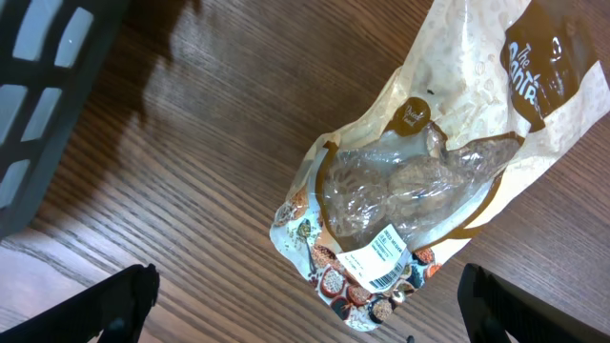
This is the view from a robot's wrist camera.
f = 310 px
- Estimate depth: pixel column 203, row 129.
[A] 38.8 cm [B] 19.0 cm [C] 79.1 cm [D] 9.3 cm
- [B]
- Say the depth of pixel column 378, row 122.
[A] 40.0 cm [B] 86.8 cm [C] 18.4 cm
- [C]
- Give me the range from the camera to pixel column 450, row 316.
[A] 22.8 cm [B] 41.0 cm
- [A]
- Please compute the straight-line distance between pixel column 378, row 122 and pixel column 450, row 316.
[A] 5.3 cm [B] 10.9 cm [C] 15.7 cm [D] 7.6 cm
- [C]
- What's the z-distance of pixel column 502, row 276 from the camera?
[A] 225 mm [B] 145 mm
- [A]
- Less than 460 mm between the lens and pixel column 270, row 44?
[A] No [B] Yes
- [B]
